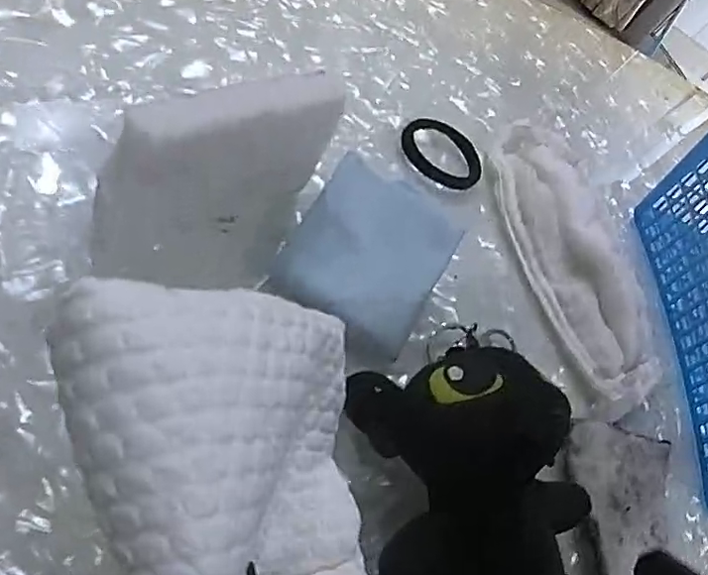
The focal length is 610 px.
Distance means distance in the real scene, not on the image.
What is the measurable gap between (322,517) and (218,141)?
128 mm

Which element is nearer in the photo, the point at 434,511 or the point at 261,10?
the point at 434,511

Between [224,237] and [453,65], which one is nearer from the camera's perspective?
[224,237]

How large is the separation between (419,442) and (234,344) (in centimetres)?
11.1

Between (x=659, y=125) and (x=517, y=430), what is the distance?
49.3 cm

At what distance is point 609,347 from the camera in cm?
30.1

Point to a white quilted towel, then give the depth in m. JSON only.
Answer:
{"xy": [200, 447], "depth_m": 0.090}

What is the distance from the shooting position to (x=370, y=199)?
255 mm

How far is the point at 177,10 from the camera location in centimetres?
30.0

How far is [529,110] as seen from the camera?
1.352 ft

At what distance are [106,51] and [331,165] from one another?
0.121 meters

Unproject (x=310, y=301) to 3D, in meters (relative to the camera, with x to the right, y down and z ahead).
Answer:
(-0.017, 0.006, 0.234)

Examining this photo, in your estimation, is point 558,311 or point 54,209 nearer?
point 54,209

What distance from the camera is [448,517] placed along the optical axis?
0.193 m

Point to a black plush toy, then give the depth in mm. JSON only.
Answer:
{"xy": [477, 483], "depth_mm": 198}

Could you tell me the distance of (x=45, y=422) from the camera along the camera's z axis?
17.3cm

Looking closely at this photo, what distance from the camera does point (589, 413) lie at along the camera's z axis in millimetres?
294

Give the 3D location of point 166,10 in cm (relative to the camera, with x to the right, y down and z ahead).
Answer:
(-9.0, -15.5, 29.7)

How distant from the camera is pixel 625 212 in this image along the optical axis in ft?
1.354
